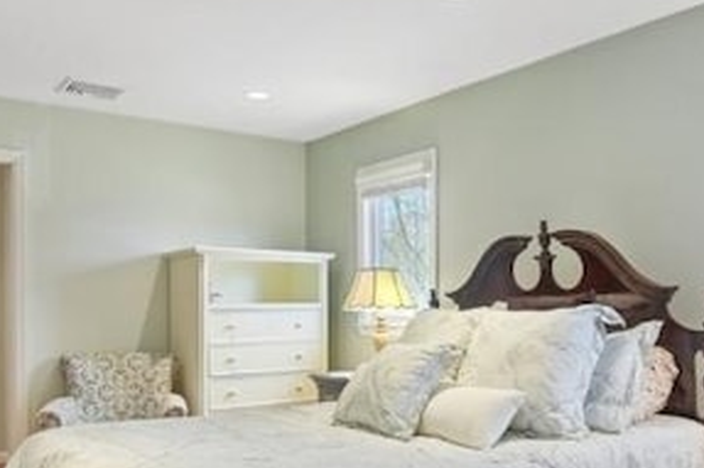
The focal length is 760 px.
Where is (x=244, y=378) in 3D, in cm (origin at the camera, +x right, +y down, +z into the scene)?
(-69, 97, 506)

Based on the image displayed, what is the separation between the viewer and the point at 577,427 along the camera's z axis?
2493 mm

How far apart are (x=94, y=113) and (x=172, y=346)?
64.4 inches

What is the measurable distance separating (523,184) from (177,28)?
73.0 inches

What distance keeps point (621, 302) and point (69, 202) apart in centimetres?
366

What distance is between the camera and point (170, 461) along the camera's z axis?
219cm

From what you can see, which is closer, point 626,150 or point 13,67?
point 626,150

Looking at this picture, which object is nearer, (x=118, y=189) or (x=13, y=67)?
(x=13, y=67)

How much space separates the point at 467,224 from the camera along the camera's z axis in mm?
4373

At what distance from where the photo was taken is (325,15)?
348cm

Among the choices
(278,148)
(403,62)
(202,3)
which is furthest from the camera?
(278,148)

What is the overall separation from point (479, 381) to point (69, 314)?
3338 millimetres

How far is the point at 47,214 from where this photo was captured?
5.17 meters

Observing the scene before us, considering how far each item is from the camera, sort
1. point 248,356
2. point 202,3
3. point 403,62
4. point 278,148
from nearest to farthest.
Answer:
point 202,3
point 403,62
point 248,356
point 278,148

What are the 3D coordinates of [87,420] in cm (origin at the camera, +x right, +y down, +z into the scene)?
(-157, 113, 468)

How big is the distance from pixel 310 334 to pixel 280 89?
171cm

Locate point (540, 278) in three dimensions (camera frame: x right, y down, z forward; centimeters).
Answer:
(92, 22, 358)

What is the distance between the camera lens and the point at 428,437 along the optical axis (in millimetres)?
2537

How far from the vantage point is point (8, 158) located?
506cm

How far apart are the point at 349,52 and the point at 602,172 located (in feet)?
4.58

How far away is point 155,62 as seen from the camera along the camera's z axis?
422 cm

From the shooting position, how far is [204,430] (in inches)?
107

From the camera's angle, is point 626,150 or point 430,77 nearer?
point 626,150
